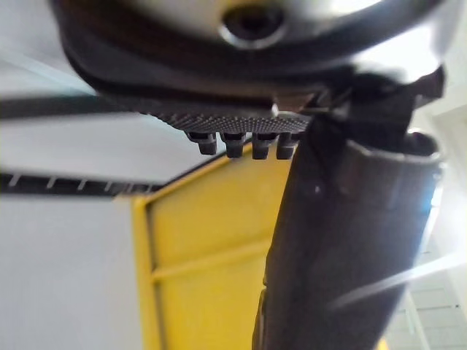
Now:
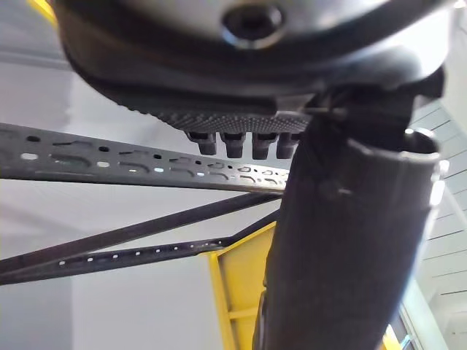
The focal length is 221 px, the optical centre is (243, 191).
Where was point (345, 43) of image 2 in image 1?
on the gripper
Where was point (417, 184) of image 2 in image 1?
on the gripper
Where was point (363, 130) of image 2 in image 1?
on the gripper
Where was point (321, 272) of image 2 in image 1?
on the gripper
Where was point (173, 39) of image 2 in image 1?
on the gripper
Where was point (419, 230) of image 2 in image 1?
on the gripper
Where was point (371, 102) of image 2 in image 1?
on the gripper
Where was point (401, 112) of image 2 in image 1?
on the gripper
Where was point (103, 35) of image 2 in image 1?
on the gripper
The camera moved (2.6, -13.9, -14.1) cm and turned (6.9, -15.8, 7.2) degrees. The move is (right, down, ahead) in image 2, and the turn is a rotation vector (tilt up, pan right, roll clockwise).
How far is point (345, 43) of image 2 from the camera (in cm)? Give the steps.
In image 1: it moves with the camera, so can't triangulate
Depth by eye ~ 3.8 cm
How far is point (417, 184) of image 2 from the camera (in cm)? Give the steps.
In image 1: it moves with the camera, so can't triangulate
Depth by eye ~ 4.2 cm
